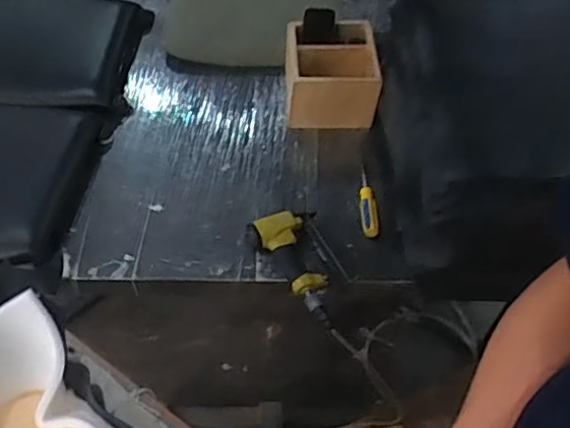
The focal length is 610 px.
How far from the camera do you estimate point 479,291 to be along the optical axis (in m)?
1.133

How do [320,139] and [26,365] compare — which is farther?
[320,139]

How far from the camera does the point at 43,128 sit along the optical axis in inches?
53.18

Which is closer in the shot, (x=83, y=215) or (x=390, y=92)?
(x=83, y=215)

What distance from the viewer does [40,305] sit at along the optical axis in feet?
1.980

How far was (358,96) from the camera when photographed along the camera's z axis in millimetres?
1358

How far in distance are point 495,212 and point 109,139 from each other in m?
0.839

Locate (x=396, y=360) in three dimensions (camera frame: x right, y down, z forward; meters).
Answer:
(0.347, 0.459, 1.962)

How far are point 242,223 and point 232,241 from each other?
0.047 m

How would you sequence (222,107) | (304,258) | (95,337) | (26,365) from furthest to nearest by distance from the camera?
(95,337) > (222,107) > (304,258) > (26,365)

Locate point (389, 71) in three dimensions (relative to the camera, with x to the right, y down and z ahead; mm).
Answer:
(219, -301, 1332)

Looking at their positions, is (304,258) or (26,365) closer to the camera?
(26,365)

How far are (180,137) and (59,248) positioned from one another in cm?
39.5

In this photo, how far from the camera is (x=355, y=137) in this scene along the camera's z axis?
142.9 cm

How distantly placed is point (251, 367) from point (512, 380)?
4.913ft

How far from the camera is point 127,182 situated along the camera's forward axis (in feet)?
4.286

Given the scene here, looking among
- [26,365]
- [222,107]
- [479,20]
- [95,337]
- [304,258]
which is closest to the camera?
[26,365]

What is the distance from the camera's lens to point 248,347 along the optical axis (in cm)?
196.3

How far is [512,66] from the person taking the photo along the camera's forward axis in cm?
126.1

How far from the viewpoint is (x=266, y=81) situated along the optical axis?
1514mm

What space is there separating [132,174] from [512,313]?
988 mm

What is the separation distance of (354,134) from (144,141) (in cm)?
48.2

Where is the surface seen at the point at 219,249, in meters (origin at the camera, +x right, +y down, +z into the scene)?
(-0.129, 0.070, 1.210)
